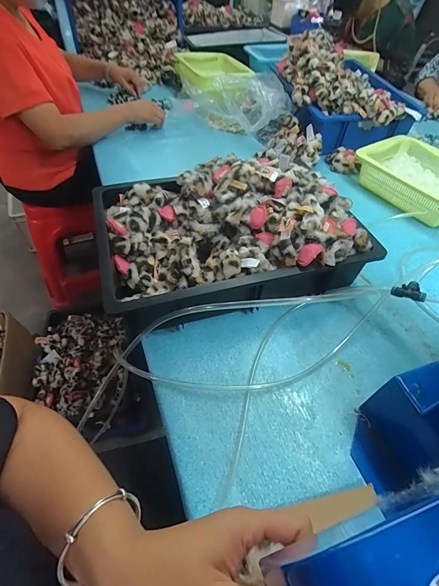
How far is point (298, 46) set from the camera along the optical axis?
0.942 metres

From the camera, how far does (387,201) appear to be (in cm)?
76.8

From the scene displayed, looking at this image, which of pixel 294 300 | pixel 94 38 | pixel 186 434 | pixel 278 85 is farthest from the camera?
pixel 94 38

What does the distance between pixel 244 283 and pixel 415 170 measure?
2.224 feet

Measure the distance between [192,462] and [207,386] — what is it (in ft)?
0.324

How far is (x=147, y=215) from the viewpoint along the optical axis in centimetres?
55.0

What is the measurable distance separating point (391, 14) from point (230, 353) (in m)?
1.932

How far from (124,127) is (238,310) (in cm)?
74.3

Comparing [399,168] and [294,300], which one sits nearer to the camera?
[294,300]

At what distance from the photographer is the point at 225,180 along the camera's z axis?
560 millimetres

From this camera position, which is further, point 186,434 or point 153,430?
point 153,430

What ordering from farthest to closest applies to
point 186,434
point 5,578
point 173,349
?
point 173,349, point 186,434, point 5,578

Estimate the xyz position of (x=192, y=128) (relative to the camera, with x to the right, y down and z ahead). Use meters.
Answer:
(-0.086, -0.528, 1.011)

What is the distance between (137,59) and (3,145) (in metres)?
0.691

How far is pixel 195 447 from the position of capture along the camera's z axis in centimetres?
39.8

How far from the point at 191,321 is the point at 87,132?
691 millimetres

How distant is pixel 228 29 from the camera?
1.617 meters

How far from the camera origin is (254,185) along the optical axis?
56.9cm

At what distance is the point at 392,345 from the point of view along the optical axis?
513 millimetres

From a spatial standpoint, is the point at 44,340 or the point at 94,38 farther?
the point at 94,38

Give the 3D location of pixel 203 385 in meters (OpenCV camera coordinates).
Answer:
(-0.023, 0.132, 0.453)

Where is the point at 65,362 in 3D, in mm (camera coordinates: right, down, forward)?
(-502, 226, 1028)

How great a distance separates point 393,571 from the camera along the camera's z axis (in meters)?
0.098
